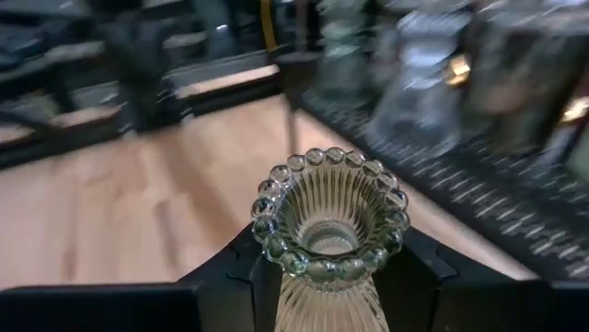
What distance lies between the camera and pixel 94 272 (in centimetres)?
32.7

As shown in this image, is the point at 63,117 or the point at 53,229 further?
the point at 63,117

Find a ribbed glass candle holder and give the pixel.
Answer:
(329,226)

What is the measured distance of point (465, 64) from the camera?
21.8 cm

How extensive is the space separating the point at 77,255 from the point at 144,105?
11.96 inches

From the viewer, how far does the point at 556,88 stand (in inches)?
7.37

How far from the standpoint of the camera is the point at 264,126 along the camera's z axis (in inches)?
22.67

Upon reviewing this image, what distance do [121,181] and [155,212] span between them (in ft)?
0.36

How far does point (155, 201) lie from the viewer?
418 mm

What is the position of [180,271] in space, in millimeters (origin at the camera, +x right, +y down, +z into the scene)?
(-126, 113, 321)

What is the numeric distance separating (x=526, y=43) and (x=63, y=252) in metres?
0.49

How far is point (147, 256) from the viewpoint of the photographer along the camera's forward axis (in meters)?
0.34

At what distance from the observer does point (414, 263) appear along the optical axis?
6.8cm

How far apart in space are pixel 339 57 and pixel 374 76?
0.133 feet

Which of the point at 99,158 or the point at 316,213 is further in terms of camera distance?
the point at 99,158

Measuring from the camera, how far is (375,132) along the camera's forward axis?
24.4 cm

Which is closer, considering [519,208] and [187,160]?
[519,208]

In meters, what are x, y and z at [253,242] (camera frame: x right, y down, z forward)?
(-0.011, 0.019, 0.076)
